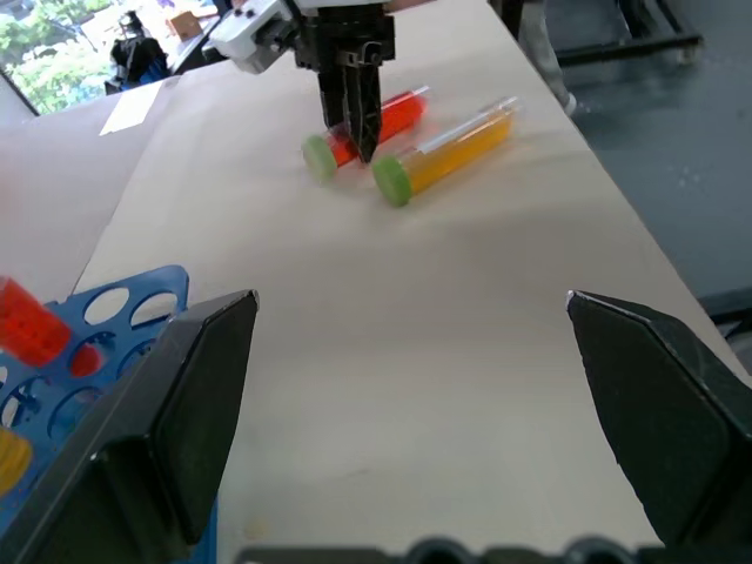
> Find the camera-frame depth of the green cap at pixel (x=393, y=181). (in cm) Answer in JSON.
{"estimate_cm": 31.8}
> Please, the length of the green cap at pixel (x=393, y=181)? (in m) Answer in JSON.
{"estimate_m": 0.036}
